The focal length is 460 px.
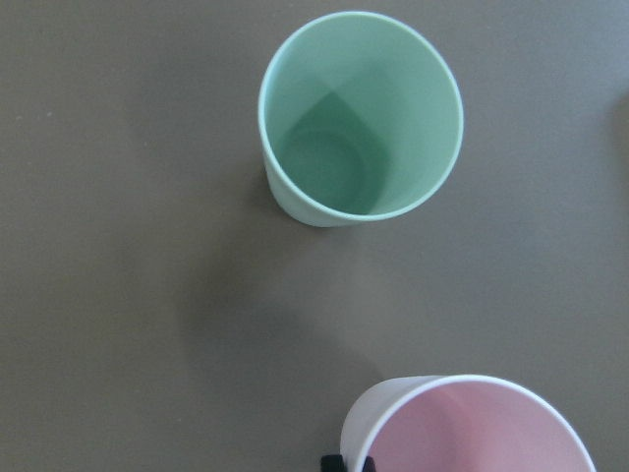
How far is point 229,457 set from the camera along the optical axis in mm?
217

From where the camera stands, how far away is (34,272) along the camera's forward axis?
213 mm

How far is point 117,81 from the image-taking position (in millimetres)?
231

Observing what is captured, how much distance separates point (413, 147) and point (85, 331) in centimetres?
17.3

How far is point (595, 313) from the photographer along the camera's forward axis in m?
0.261

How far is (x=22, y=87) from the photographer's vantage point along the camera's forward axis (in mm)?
222

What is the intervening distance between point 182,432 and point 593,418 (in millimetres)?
220

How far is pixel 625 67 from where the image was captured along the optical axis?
0.287 metres

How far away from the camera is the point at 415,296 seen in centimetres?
24.3

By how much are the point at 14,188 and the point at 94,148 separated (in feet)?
0.134

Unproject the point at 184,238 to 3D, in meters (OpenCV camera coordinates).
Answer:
(-0.065, 0.000, 0.227)

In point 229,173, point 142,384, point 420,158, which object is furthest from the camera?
point 229,173

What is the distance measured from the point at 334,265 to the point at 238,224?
5.4 centimetres

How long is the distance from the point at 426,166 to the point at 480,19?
145 mm

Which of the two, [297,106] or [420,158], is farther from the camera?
[297,106]

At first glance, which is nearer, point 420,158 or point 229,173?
point 420,158

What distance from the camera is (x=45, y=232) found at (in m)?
0.216

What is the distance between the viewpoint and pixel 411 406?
0.230m

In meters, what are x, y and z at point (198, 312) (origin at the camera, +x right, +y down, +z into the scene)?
(-0.057, 0.036, 0.223)

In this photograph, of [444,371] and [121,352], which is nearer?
[121,352]

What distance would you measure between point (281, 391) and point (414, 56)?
16.3 cm

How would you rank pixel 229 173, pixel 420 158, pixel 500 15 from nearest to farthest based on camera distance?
pixel 420 158
pixel 229 173
pixel 500 15

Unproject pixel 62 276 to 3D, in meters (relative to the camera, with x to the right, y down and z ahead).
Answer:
(-0.119, 0.018, 0.215)
